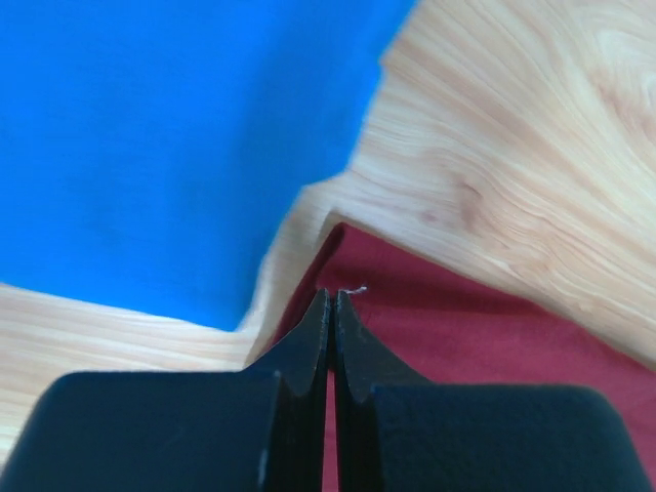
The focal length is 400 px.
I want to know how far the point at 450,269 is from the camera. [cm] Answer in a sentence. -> The point at 450,269 sits 19.8 cm from the camera.
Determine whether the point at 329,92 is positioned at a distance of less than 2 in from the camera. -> No.
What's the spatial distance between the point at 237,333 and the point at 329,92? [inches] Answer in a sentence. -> The straight-line distance between the point at 237,333 and the point at 329,92 is 5.0 in.
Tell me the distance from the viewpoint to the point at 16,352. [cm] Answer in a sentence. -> The camera sees the point at 16,352 at a depth of 17.4 cm.
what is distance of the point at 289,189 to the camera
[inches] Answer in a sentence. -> Seen from the camera, the point at 289,189 lies at a depth of 4.6 in.
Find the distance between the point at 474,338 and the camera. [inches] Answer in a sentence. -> Seen from the camera, the point at 474,338 lies at a depth of 8.3 in.
